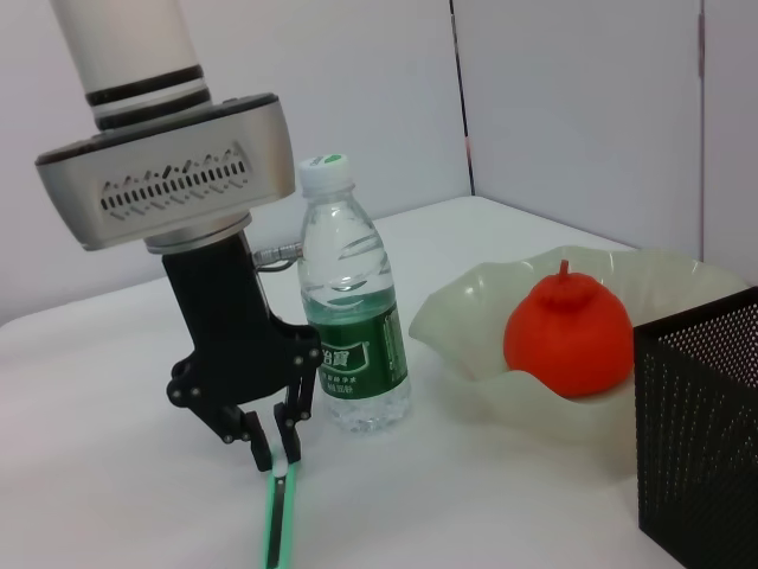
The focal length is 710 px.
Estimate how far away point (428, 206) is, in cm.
96.0
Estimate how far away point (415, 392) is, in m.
0.51
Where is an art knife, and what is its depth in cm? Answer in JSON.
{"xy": [278, 526], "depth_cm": 39.9}
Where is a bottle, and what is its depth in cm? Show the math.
Pixel: (349, 321)
Endpoints: (326, 156), (369, 430)
Apparent size = sqrt((369 - 326)^2 + (430 - 156)^2) = 277 px
Real size ≈ 17.9 cm
Distance = focal length * real size / apparent size = 710 * 17.9 / 277 = 45.9 cm
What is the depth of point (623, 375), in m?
0.47
